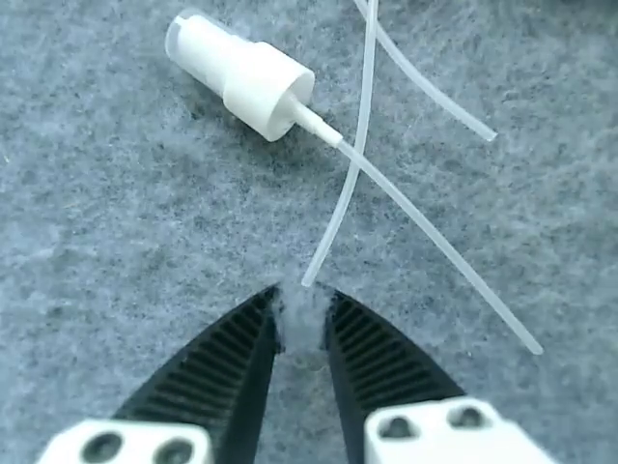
[request] Distance of point (x=503, y=105) from the lens?
[reply] Approximately 5.3 in.
[request] Please tell me the depth of point (x=302, y=391) as seen from the camera.
[reply] Approximately 5.3 in.
[request] How far away does point (x=562, y=238) sit from the point where this was shot?
[reply] Approximately 5.2 in.
[request] What is the depth value of point (x=298, y=409)?
[reply] Approximately 5.3 in.
[request] point (x=597, y=364) further than 10 in from cam
Answer yes or no.
[reply] No.
[request] Range to point (x=344, y=199)?
[reply] Approximately 5.3 in.
[request] Next, the distance between point (x=258, y=161) and point (x=298, y=409).
[reply] Approximately 3.0 in.
[request] Roughly how far is point (x=562, y=238) from point (x=302, y=391) in the actual scene?
[reply] Approximately 3.6 in.
